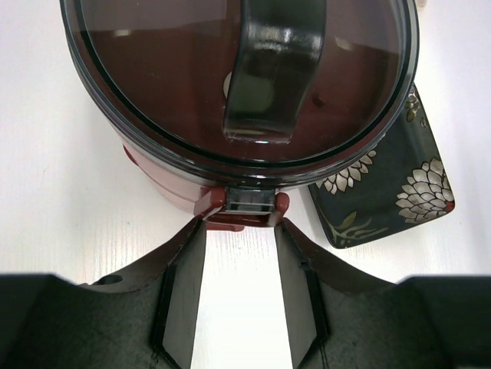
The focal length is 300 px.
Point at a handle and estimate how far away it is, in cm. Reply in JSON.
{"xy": [281, 34], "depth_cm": 7.9}
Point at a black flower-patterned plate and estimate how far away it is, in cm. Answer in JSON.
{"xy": [394, 190], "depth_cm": 38.8}
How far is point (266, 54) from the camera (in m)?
0.08
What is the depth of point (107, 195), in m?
0.32
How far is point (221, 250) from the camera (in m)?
0.34
